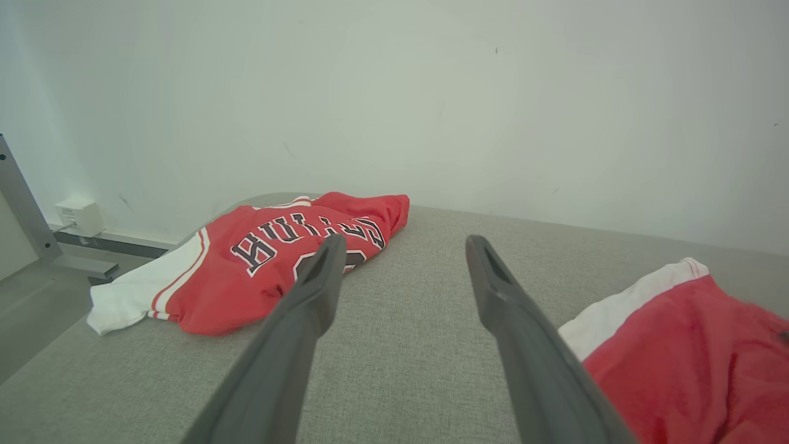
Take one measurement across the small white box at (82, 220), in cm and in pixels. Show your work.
Real size ~ 10.6 cm
Edges: (73, 198), (88, 236)
Apparent size = sqrt((88 - 73)**2 + (236 - 198)**2) = 41 px
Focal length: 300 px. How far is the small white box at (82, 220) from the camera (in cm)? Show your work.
Distance = focal length * real size / apparent size = 300 * 10.6 / 41 = 77.6 cm
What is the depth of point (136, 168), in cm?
71.0
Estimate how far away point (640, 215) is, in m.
0.629
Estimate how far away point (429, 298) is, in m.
0.278
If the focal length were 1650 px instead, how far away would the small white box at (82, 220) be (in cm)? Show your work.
Distance = focal length * real size / apparent size = 1650 * 10.6 / 41 = 426.6 cm
